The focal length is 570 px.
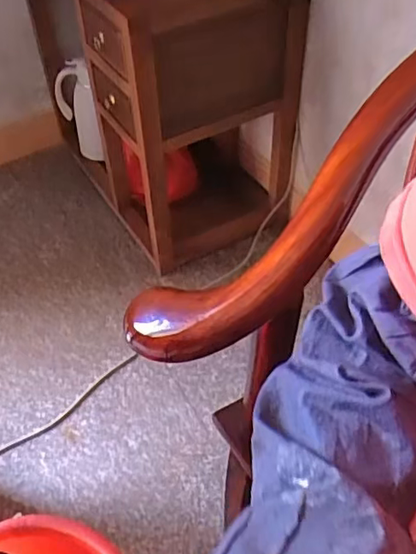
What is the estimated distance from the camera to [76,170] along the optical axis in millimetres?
1641

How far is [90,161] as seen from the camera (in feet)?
5.375

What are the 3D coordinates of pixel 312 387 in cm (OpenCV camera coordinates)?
(5.7, 6.1, 32.8)

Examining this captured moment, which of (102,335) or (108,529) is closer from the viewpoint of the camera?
(108,529)

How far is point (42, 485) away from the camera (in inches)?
41.50

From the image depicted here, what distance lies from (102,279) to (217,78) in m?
0.592

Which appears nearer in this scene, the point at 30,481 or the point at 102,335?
the point at 30,481

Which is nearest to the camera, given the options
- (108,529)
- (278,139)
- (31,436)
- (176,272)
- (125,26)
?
(125,26)

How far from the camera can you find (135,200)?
1.461 m

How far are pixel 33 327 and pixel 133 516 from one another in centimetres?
50.0

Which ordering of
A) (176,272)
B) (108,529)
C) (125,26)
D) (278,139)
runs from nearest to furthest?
(125,26), (108,529), (278,139), (176,272)

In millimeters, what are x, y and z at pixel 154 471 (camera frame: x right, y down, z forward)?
(-101, 355, 1067)

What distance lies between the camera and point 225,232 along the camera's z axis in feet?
4.647

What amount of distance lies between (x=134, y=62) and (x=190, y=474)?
73.5 centimetres

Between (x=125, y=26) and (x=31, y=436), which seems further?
(x=31, y=436)

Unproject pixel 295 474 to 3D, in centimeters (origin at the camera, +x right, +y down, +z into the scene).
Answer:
(4.3, 9.9, 30.0)

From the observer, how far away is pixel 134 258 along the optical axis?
1.430 m

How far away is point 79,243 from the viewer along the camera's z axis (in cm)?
147.9

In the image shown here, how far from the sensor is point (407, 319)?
311 mm

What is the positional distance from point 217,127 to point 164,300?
741 mm

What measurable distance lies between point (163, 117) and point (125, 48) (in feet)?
0.475

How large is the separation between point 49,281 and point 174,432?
1.693 feet

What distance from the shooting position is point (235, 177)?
1.409 metres
